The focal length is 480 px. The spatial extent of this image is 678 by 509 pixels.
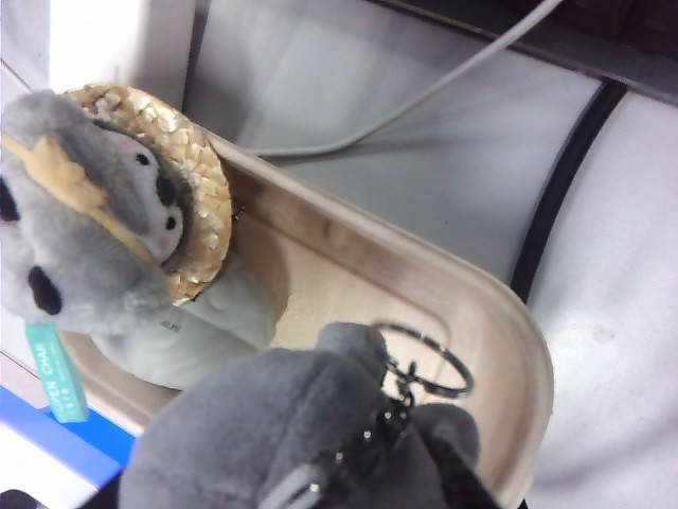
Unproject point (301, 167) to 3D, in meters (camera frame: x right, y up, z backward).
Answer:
(-0.018, 0.036, -0.199)

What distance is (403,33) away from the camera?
0.588ft

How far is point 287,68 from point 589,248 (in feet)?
0.44

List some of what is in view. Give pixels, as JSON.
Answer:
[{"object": "box", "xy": [498, 350]}, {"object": "metal key ring", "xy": [424, 361]}]

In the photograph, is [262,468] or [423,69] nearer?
[262,468]

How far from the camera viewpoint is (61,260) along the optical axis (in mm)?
122

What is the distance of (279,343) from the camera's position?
0.697 feet

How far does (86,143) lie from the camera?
0.13 m

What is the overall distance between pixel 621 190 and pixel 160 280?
0.15m

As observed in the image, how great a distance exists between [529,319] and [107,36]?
0.553ft

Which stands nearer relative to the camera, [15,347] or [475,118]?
[475,118]

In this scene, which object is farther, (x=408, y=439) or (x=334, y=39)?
(x=334, y=39)

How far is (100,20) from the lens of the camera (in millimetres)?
170

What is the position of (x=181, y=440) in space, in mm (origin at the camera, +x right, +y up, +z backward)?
(-25, -29, -74)

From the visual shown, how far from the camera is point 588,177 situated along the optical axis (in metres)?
0.17

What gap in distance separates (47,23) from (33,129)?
0.14 meters

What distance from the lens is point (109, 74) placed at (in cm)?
17.4

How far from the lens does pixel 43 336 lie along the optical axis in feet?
0.46
